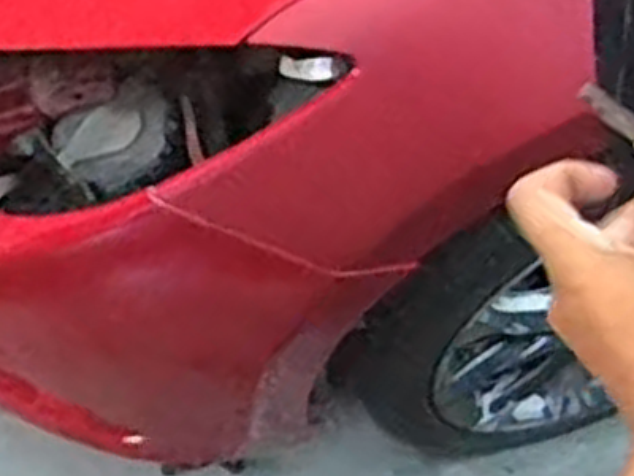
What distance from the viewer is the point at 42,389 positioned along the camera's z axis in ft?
4.235

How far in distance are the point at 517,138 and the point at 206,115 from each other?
44.3 centimetres

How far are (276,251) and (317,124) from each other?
0.140 meters

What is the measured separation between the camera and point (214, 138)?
125.7cm

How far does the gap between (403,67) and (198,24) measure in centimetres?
16.8

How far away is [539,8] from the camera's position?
85.9 centimetres

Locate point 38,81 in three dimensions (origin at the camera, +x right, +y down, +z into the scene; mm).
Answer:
(-274, -156, 1202)

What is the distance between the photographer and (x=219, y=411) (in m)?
1.336

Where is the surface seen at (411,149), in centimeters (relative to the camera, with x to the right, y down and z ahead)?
(7.5, -7.0, 92.9)

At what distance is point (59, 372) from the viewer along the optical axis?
1264 mm

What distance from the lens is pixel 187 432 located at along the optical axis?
4.438 feet

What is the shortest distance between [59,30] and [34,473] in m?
0.780

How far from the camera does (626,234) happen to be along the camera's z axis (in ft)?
1.676

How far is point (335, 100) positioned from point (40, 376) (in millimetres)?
519

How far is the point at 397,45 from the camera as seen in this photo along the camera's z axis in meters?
0.913

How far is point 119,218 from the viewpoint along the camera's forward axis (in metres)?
1.022

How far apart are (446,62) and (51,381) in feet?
1.978

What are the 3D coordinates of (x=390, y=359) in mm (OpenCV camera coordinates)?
(87, 143, 1376)
